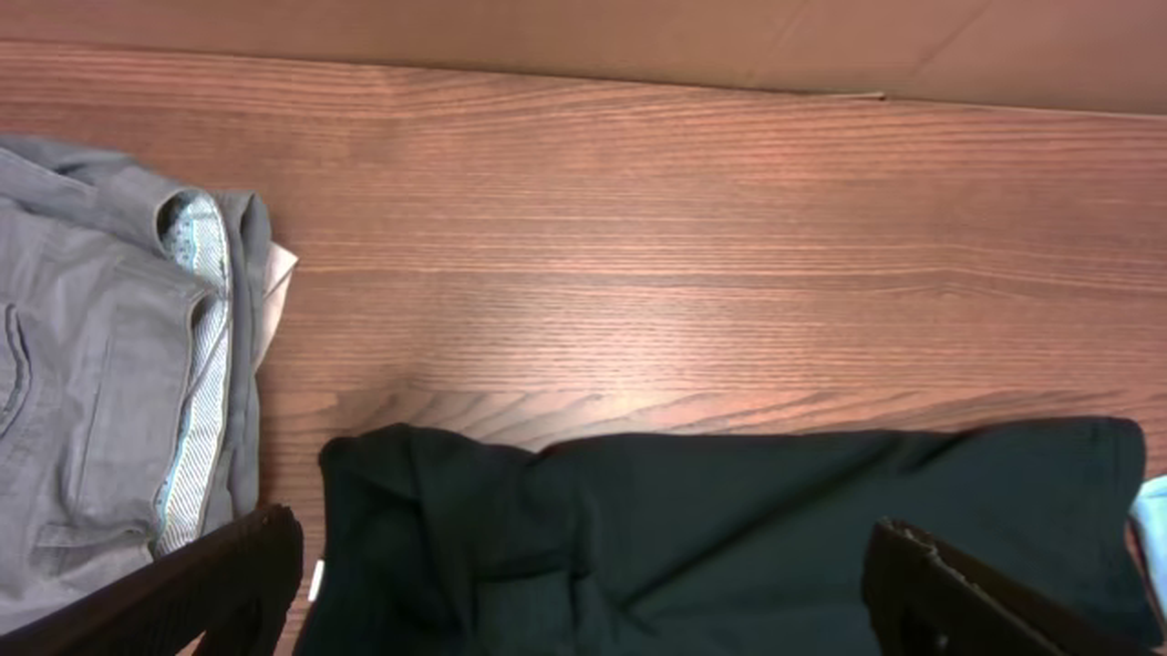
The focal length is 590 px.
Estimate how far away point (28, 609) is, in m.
0.290
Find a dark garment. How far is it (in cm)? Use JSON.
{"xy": [622, 545], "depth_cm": 41.1}
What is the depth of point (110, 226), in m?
0.314
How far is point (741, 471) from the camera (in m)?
0.441
